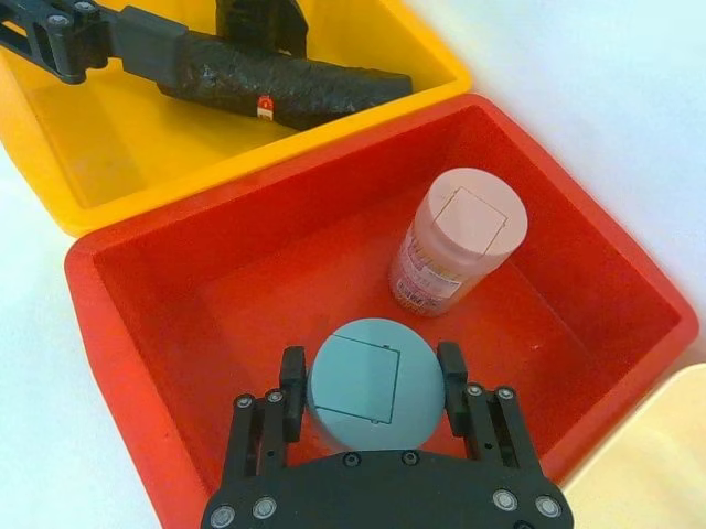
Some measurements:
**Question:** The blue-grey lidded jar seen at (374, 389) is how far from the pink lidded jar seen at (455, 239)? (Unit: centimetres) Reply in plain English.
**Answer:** Roughly 7.7 centimetres.

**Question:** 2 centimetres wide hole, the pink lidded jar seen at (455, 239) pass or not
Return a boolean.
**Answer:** False

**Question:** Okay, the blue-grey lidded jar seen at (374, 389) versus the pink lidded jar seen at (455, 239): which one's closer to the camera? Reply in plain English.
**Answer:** The blue-grey lidded jar, by the look of it.

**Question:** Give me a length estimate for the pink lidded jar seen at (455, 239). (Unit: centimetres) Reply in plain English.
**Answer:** Probably 8.3 centimetres.

